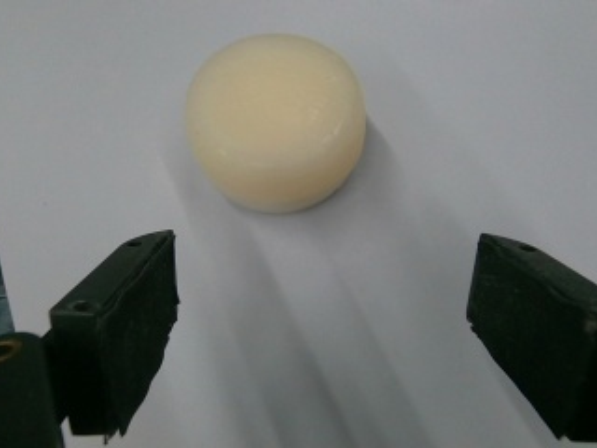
1. At which pixel can you see the soap, and how far away, in inches?
(278,122), 5.4 inches
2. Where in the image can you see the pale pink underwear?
I can't tell, because I don't see any pale pink underwear.
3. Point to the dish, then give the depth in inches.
I'd need a view that shows the dish, and this one doesn't.
